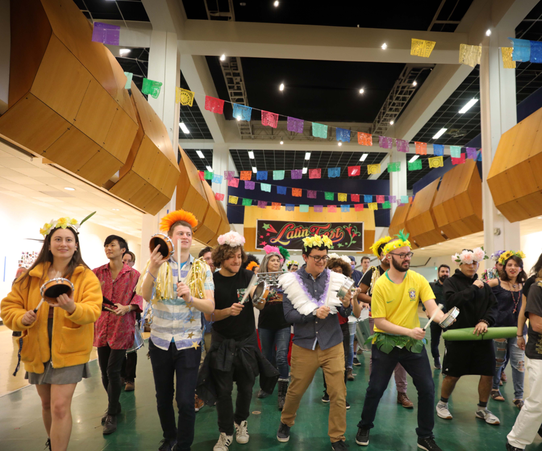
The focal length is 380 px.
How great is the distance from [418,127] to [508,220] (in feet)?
23.2

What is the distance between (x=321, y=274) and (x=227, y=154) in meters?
14.7

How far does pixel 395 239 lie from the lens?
11.2 ft

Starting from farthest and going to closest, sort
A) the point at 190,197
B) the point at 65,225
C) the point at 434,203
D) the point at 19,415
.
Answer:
the point at 434,203 > the point at 190,197 > the point at 19,415 > the point at 65,225

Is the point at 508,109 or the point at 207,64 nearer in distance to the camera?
the point at 508,109

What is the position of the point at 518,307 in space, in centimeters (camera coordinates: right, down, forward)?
(294, 98, 451)

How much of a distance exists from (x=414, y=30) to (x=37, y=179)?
9.65m

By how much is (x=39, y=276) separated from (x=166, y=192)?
242 inches

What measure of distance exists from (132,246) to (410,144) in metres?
14.6

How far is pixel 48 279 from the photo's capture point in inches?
100

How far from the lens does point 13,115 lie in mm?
4098

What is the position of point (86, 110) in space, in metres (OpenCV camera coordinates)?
(-2.44, -1.52, 5.02)

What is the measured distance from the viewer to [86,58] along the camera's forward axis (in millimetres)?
4898

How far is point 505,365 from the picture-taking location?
4.82 m

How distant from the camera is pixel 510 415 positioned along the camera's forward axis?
387 cm

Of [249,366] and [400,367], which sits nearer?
[249,366]

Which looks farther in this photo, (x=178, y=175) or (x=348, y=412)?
(x=178, y=175)

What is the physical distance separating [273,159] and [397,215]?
22.5ft

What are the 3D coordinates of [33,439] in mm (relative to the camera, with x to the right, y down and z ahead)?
(-1970, 1775, 3145)

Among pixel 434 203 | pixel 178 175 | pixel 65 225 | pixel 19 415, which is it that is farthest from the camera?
pixel 434 203

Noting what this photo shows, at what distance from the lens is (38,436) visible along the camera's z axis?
3.21m

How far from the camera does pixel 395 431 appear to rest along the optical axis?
11.3 feet

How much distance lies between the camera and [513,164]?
8133mm
